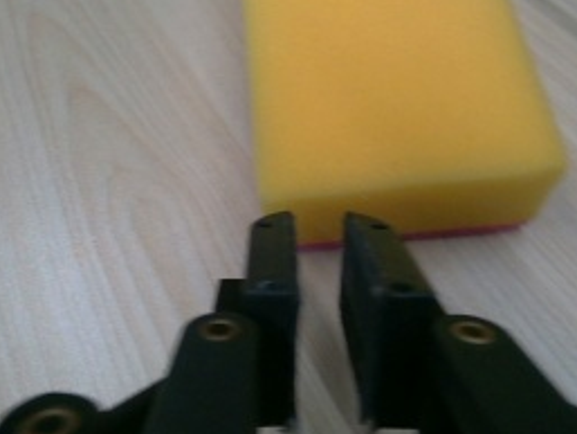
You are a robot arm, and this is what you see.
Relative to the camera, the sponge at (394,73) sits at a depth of 12 centimeters.
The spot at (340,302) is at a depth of 12 centimeters.
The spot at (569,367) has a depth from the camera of 12 centimeters.
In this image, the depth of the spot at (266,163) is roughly 11 centimeters.
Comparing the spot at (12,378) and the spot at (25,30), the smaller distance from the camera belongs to the spot at (12,378).
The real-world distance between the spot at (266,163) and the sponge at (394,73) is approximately 4 centimeters.
